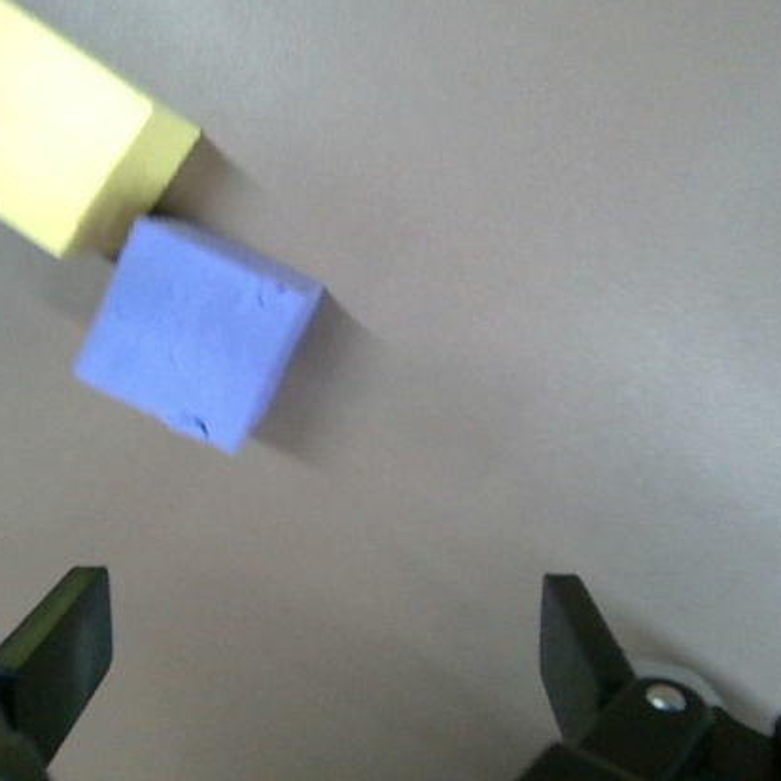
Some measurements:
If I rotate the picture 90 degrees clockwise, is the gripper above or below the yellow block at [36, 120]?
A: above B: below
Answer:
B
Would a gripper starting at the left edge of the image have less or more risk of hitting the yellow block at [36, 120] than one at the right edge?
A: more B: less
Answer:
A
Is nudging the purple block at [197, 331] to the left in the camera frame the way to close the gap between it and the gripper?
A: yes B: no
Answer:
B
